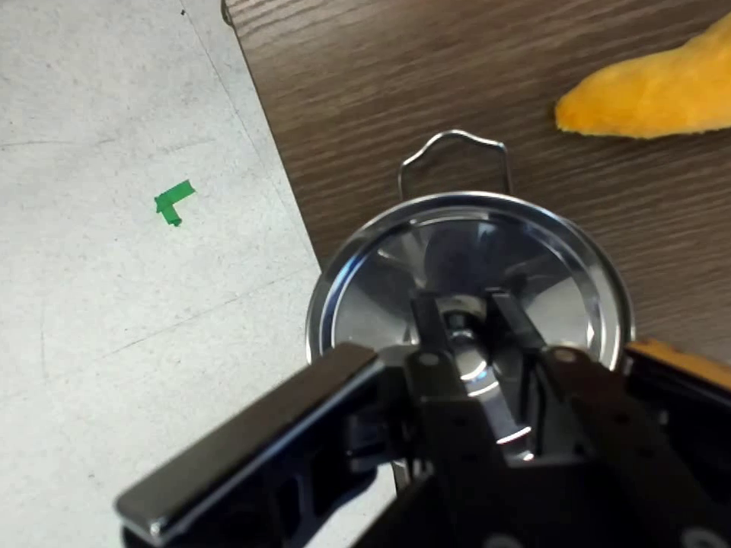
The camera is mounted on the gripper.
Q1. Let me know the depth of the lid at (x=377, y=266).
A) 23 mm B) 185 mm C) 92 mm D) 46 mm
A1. B

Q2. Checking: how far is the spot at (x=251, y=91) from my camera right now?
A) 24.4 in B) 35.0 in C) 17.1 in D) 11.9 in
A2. B

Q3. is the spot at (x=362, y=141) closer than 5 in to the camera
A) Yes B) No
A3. B

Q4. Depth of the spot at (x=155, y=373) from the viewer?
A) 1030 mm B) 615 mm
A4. A

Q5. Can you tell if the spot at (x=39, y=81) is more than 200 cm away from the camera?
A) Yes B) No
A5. B

